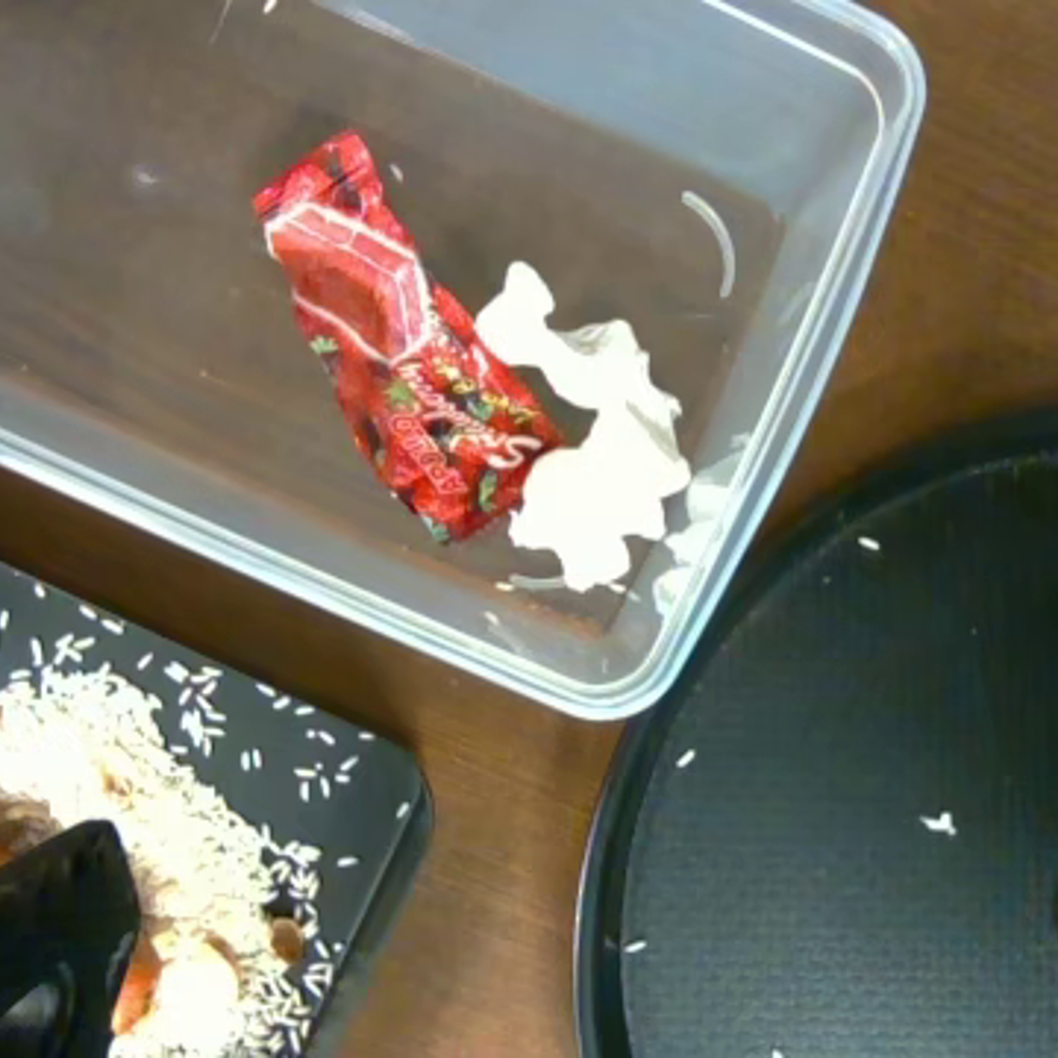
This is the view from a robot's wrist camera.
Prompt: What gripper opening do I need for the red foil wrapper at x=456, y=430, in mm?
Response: 47mm

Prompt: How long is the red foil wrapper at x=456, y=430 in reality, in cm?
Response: 12.9cm

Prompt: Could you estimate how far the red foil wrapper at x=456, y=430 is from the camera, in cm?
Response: 31.2cm

